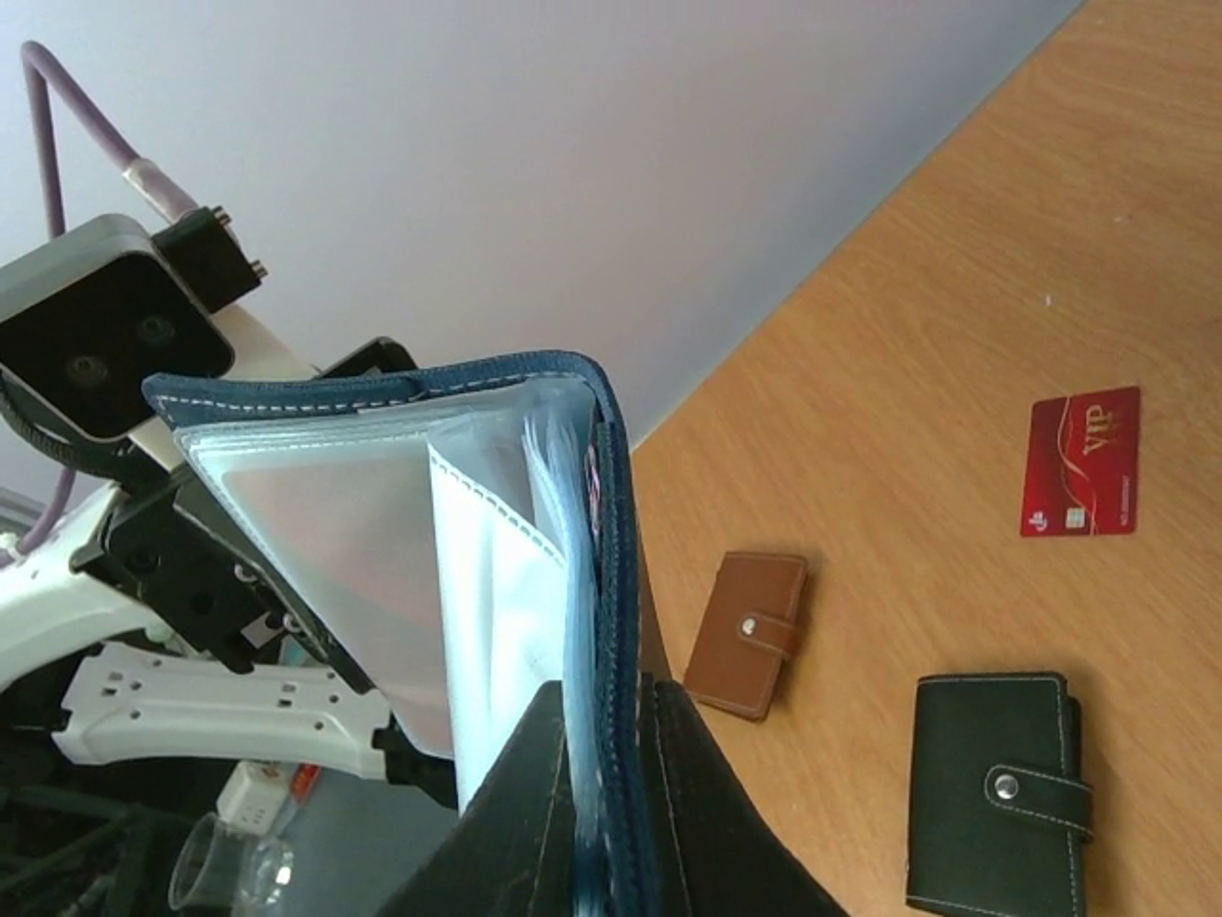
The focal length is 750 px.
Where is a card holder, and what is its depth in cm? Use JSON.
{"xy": [999, 797], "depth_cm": 32.5}
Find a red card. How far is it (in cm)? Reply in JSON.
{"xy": [1079, 491], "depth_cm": 38.6}
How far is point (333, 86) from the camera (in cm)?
55.0
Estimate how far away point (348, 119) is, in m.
0.56
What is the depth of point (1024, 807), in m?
0.32
